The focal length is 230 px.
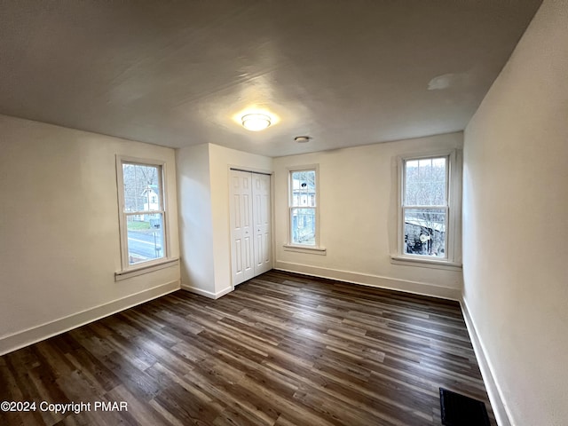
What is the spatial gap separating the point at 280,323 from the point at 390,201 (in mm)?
2494

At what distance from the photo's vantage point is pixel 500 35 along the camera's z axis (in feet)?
4.14

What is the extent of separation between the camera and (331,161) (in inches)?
165

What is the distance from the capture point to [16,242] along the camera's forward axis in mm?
2426

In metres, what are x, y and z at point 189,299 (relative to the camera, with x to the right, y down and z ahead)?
(-1.47, 1.34, 3.60)

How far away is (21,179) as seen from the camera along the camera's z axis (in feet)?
8.02

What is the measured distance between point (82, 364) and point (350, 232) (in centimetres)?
378

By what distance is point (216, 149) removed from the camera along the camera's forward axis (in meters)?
3.57

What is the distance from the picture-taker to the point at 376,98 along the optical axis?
2.04 m

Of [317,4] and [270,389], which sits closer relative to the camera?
[317,4]

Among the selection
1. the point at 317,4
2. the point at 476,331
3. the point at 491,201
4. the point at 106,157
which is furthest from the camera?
the point at 106,157

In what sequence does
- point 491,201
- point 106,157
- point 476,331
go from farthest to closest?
point 106,157
point 476,331
point 491,201

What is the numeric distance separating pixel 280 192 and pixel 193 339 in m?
3.05

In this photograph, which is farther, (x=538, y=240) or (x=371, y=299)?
(x=371, y=299)

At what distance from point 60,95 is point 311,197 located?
3615mm

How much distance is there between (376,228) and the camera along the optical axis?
3.84 metres

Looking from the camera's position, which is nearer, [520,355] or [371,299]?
[520,355]

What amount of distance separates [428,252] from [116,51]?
4.15 m

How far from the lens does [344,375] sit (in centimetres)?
199

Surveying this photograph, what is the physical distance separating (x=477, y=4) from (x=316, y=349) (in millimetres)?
2725

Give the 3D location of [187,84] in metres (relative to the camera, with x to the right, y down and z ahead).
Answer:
(-0.73, -0.97, 1.76)

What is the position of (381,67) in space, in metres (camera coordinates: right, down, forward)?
(0.66, -0.98, 1.56)

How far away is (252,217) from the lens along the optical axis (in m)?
4.43
